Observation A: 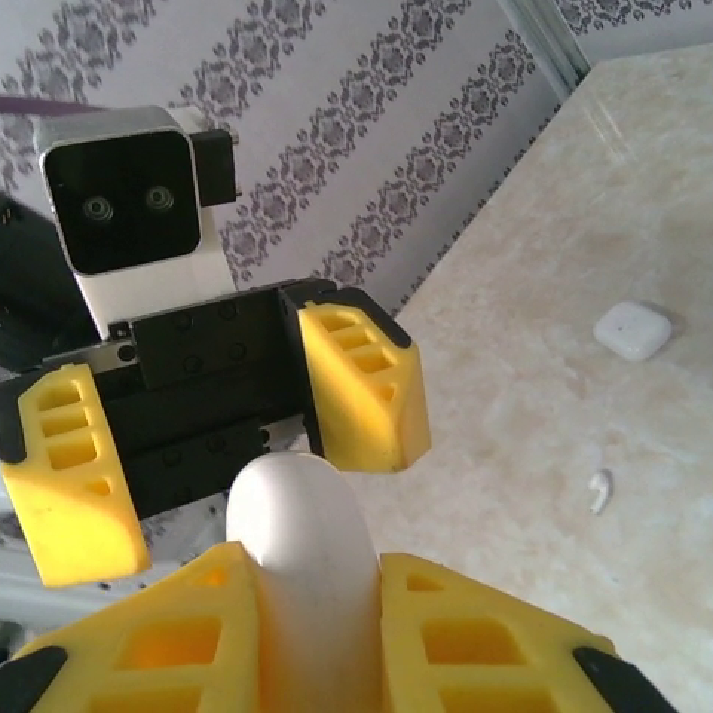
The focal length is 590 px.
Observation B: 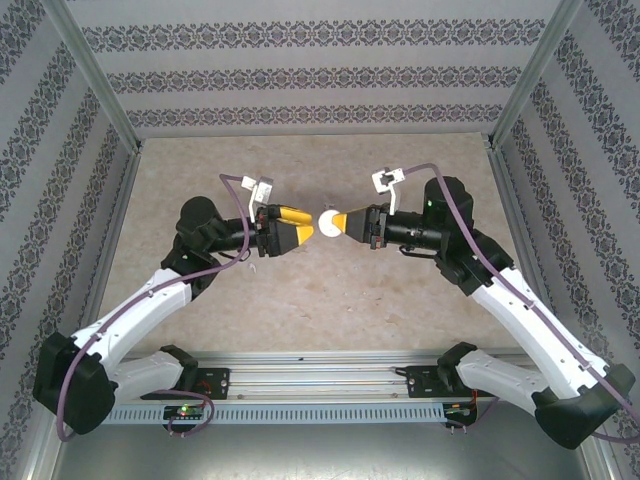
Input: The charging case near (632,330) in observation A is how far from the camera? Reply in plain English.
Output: The camera's distance to the charging case near (632,330) in observation A comes out to 0.481m.
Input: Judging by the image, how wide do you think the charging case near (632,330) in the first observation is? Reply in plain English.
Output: The width across the charging case near (632,330) in the first observation works out to 0.054m.
